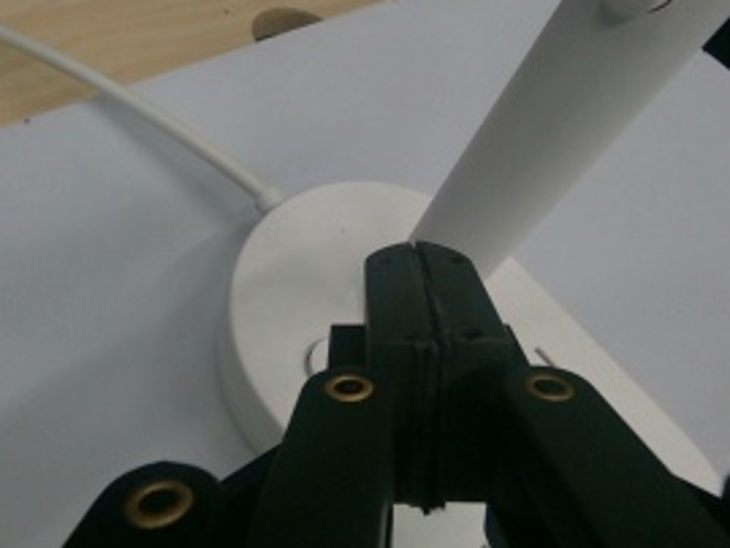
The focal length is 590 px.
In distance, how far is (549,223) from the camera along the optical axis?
25.8 centimetres

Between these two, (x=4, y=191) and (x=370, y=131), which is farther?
(x=370, y=131)

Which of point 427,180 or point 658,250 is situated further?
point 658,250

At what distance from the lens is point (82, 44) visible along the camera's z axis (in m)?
0.256

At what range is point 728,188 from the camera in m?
0.317

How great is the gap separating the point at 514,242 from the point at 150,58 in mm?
219

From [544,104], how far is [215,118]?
0.162 m

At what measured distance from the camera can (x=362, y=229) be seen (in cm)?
18.3

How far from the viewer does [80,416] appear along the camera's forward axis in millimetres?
160

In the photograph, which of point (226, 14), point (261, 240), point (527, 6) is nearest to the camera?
point (261, 240)

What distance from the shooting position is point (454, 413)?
0.078 metres

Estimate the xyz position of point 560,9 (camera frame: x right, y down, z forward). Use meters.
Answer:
(0.031, -0.042, 0.092)

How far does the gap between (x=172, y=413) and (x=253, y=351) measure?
0.036 m

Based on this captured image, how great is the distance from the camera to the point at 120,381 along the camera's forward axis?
0.168 meters

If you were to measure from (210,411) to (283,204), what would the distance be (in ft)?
0.212

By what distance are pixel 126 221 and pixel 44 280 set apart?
32 millimetres

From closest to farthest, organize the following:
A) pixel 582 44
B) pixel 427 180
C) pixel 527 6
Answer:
pixel 582 44 < pixel 427 180 < pixel 527 6

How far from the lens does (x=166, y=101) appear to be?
0.226 metres

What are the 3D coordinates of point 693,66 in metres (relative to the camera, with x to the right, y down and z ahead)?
(0.214, -0.135, 0.380)

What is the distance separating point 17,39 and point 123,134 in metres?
0.062

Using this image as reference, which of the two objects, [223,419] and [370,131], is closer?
[223,419]

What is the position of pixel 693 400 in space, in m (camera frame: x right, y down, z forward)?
(0.128, 0.049, 0.232)

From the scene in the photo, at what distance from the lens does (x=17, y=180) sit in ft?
0.621
